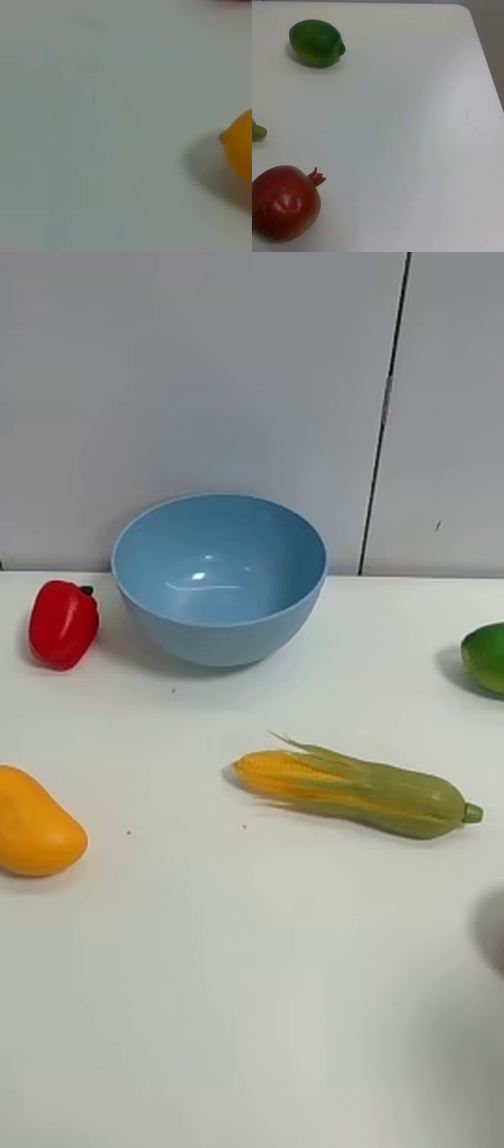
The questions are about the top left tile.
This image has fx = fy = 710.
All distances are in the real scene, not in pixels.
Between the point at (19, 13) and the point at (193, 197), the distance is 22.0 cm.
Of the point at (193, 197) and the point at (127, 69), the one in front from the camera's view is the point at (193, 197).
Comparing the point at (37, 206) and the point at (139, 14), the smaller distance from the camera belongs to the point at (37, 206).
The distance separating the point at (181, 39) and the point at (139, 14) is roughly 4.3 cm.
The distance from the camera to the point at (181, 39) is 53.7 cm.
